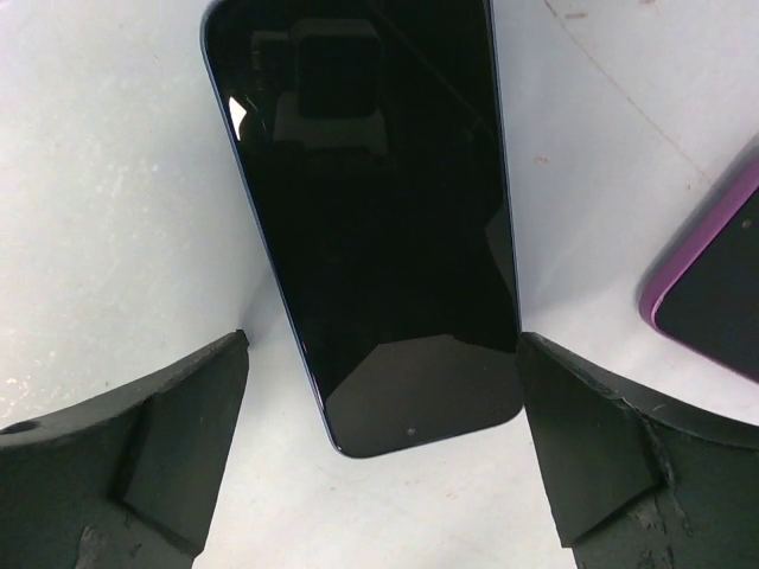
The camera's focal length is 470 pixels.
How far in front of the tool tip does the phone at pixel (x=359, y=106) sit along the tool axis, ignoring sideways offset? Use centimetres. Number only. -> 3.1
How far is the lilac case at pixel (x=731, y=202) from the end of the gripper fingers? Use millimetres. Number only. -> 119
